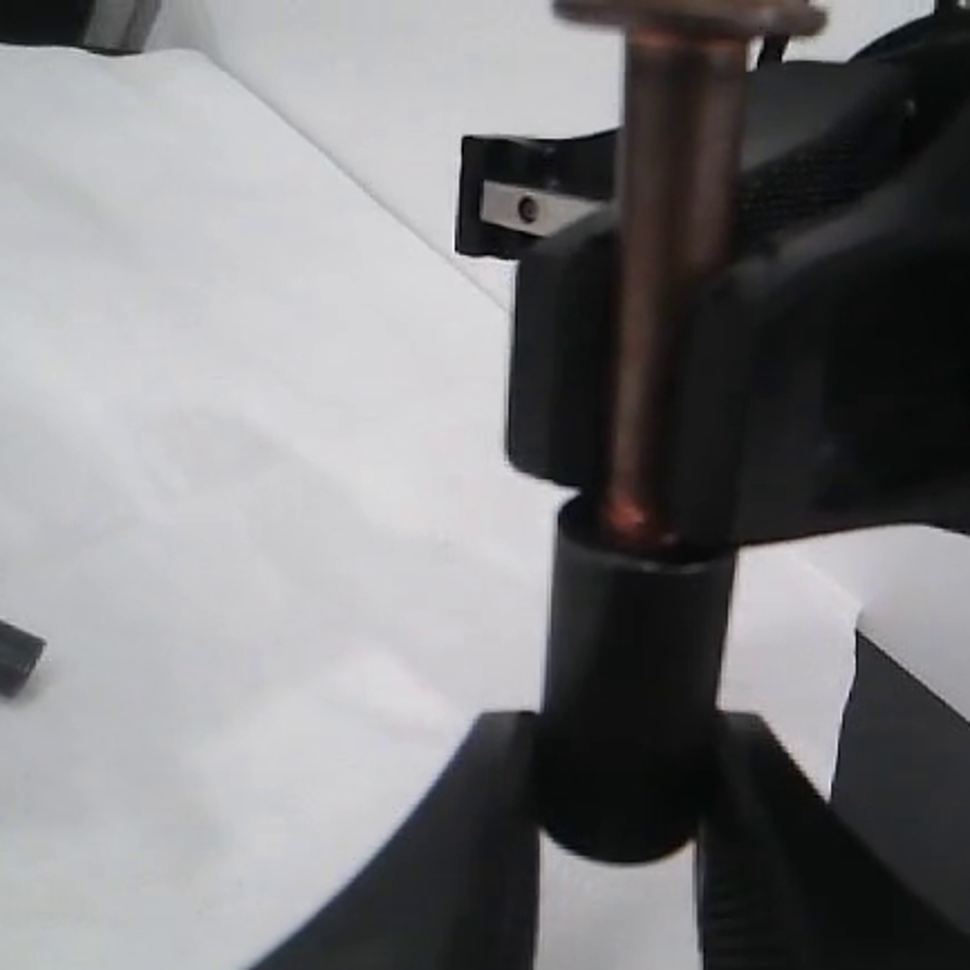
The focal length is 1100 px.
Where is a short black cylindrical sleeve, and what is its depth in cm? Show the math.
Pixel: (630, 697)
Endpoints: (546, 673), (717, 695)
Apparent span = sqrt((717 - 546)^2 + (695 - 673)^2) = 172 px
Actual span: about 1.6 cm
Depth = focal length * actual span / apparent span = 1100 * 1.6 / 172 = 10.2 cm
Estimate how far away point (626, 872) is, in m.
0.391
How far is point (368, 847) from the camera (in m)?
0.333
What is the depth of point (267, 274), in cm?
56.7
